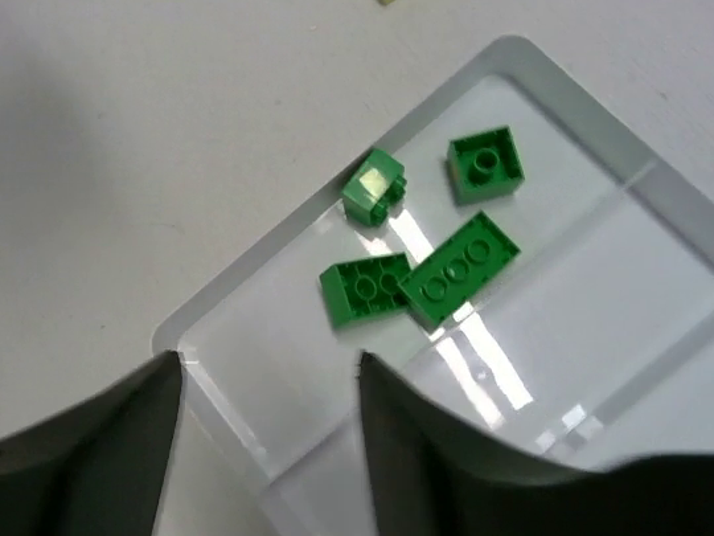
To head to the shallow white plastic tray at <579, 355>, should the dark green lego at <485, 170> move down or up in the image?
down

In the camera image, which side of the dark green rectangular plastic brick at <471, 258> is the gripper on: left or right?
left

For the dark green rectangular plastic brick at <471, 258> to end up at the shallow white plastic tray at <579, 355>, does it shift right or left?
right

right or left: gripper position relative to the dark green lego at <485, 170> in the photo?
left

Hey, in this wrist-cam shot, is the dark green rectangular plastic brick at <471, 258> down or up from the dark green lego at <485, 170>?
down

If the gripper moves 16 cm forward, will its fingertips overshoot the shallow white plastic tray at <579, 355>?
Yep.

